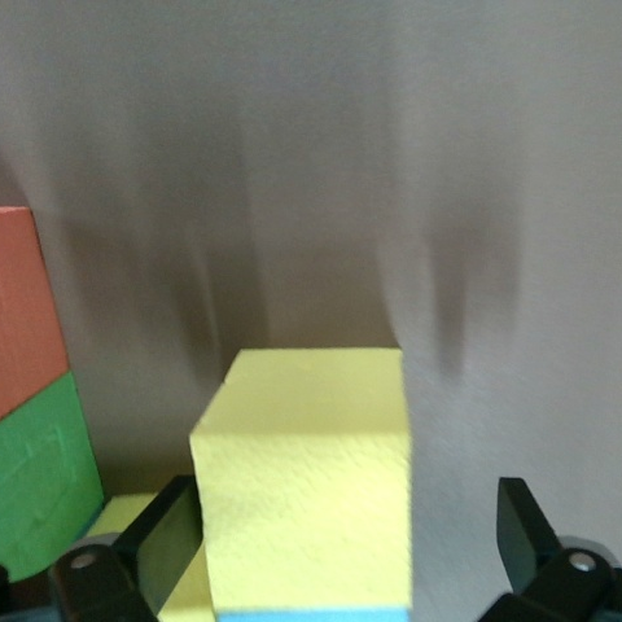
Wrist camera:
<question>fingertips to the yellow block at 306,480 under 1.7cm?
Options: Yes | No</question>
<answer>No</answer>
